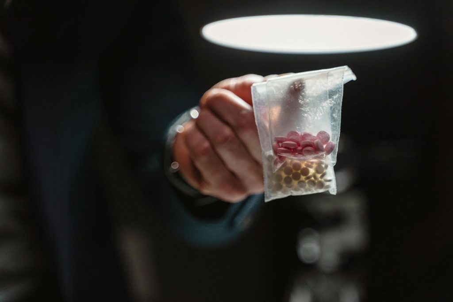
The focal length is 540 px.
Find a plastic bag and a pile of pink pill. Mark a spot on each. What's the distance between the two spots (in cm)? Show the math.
Plastic bag: at (300, 130), depth ≈ 38.9 cm
Pile of pink pill: at (303, 145), depth ≈ 38.2 cm
Gap in the image plane ≈ 1.1 cm
Depth gap = 38.9 - 38.2 = 0.7 cm
Total distance = sqrt(gap in the image plane^2 + depth gap^2) = sqrt(1.1^2 + 0.7^2) = 1.3 cm
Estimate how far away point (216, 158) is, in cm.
45.1
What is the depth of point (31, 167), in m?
0.545
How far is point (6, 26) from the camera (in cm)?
55.5
